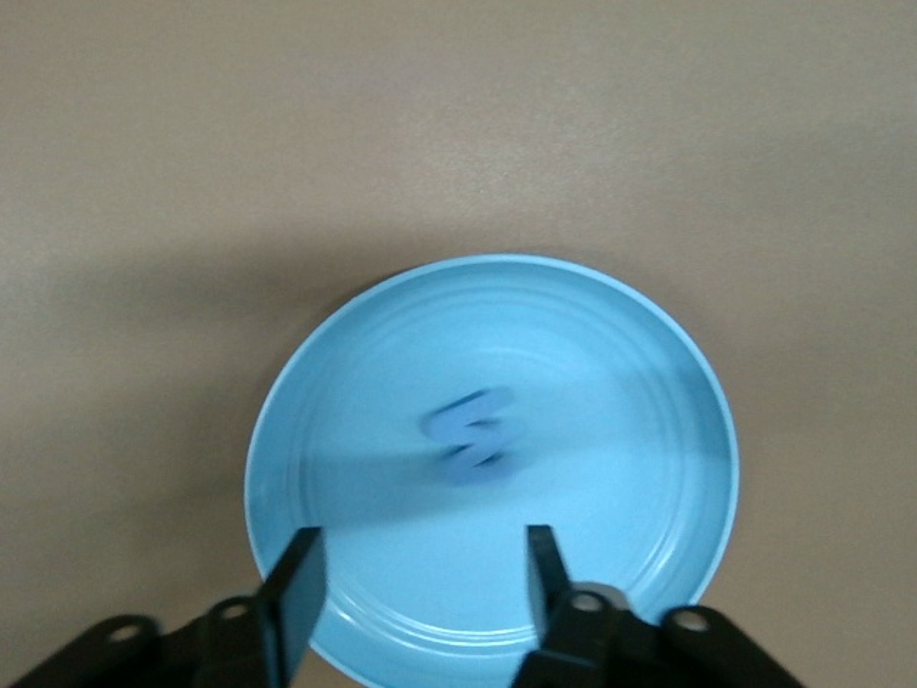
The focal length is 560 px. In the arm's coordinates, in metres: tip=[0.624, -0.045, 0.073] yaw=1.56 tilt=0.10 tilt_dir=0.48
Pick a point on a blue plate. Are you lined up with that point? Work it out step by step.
Blue plate: at (606, 422)
Spot straight below the gripper: (426, 453)
Gap right in the picture ≈ 0.077 m
Gap up in the picture ≈ 0.011 m
Picture right, in the arm's axes = (cos(yaw), sin(yaw)) = (cos(1.56), sin(1.56)) = (0.011, 1.000)
Picture up, in the arm's axes = (-sin(yaw), cos(yaw)) = (-1.000, 0.011)
Move = gap right * picture right + gap up * picture up = 0.077 * (0.011, 1.000) + 0.011 * (-1.000, 0.011) = (-0.010, 0.077) m
New position = tip + move = (0.624, -0.045) + (-0.010, 0.077) = (0.614, 0.032) m
Distance to move = sqrt((-0.010)^2 + 0.077^2) = 0.078 m
Lined up (within 0.02 m)? 0.078 >= 0.02, so no
